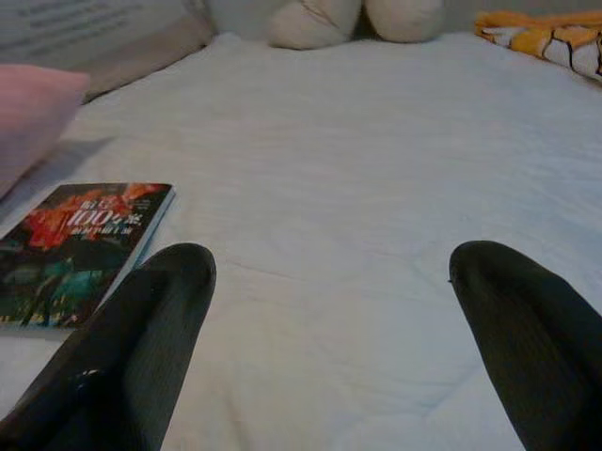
What's the front-to-back distance from pixel [411, 405] to pixel [38, 97], relative to the camera? Use millimetres. Roughly is fine.
Answer:
I'd say 251 mm.
What's the front-to-back distance from pixel [315, 214] to pixel [126, 100], relative to the camera? Use millimetres. Roughly is fine.
Answer:
I'd say 397 mm.
What's the front-to-back distance from pixel [19, 265] to pixel [511, 124], relative to the camera? Use millimetres. Roughly is fine.
Answer:
I'd say 231 mm.
If you stretched a string from pixel [126, 100] straight to pixel [511, 124], how long would it be? Use millimetres. Roughly is fine.
Answer:
Just about 764 mm.
What's the z-distance of pixel [318, 379] from the camera? Use millimetres. Roughly is fine.
Answer:
Looks like 273 mm.
